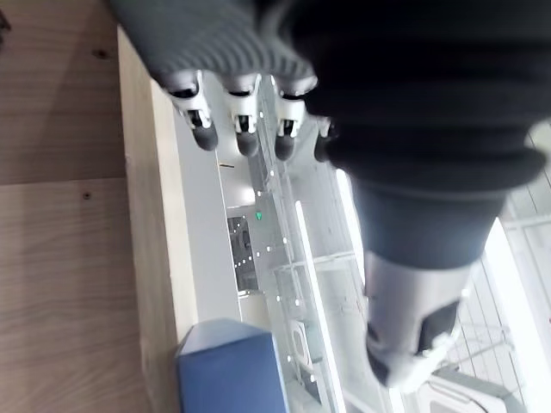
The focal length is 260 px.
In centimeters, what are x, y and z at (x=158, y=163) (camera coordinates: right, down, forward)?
(-5.5, -2.3, 11.5)

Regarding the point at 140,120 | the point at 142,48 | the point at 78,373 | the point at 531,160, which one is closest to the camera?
the point at 531,160

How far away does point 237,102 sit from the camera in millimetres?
133

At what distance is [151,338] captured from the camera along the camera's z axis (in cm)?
9.7

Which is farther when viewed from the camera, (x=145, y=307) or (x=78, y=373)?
(x=78, y=373)

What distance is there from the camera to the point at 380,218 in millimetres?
56

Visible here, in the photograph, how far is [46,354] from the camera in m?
0.275

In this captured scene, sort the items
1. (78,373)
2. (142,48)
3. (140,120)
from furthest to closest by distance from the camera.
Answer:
(78,373), (140,120), (142,48)

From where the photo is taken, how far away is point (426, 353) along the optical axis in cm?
6.7

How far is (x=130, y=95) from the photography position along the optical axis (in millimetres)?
121

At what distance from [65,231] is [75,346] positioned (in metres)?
0.129

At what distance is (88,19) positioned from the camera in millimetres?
162

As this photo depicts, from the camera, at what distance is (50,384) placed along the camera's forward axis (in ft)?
0.882

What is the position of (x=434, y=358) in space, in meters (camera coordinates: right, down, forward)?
(0.042, 0.040, 0.072)

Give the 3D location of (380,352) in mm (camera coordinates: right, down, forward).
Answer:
(27, 39, 73)

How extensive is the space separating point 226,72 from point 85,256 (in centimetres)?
33.4

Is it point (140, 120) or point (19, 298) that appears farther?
point (19, 298)

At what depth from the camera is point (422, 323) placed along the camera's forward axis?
62 mm

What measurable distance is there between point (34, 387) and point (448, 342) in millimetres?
387

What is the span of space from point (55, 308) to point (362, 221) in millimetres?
368

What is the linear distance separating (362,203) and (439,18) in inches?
1.33

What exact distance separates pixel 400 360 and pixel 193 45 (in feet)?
0.310

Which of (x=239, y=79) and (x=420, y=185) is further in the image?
(x=239, y=79)
